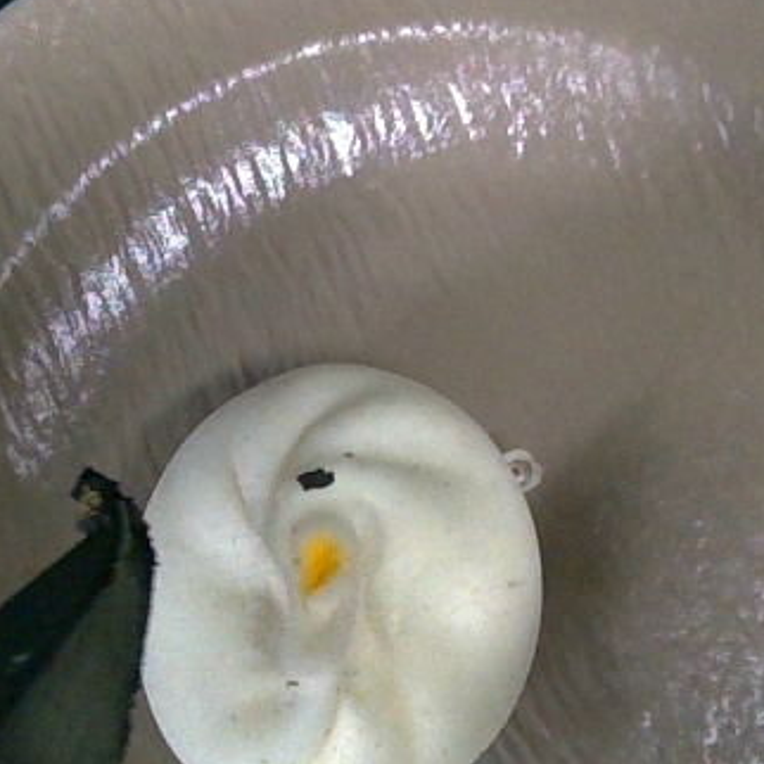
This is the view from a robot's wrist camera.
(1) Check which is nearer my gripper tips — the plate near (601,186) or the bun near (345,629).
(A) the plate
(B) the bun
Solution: B
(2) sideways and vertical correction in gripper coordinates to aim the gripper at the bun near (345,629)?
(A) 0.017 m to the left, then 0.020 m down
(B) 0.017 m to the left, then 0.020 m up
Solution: A
